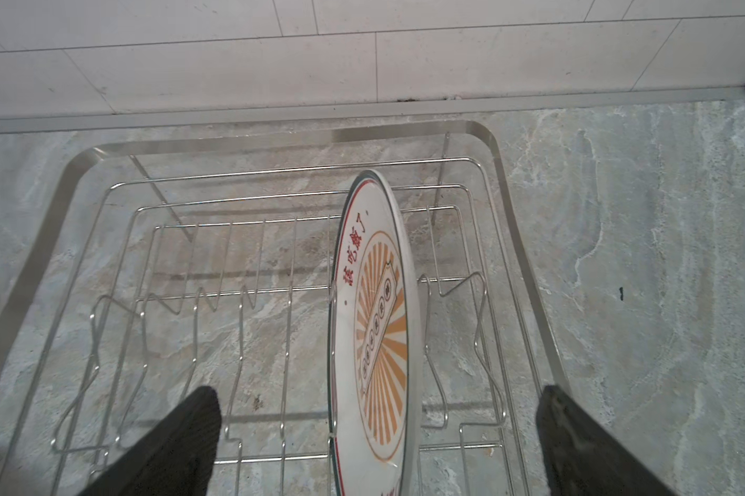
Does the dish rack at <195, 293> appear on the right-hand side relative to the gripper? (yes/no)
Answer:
no
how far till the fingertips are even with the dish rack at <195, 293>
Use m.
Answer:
0.19 m from the fingertips.
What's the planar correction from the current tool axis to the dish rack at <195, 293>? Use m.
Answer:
Shift 0.15 m to the left and 0.12 m down.
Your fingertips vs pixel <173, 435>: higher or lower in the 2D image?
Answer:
The fingertips are higher in the 2D image.
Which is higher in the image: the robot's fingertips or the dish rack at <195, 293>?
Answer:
In the image, the dish rack at <195, 293> appears higher than the robot's fingertips.
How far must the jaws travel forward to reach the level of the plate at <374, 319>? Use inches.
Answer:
The plate at <374, 319> is 4 in ahead.
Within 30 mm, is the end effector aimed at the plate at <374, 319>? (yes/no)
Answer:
no
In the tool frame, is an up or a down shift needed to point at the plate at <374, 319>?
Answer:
To aim directly at the plate at <374, 319>, the end effector must shift, in its own frame, down.
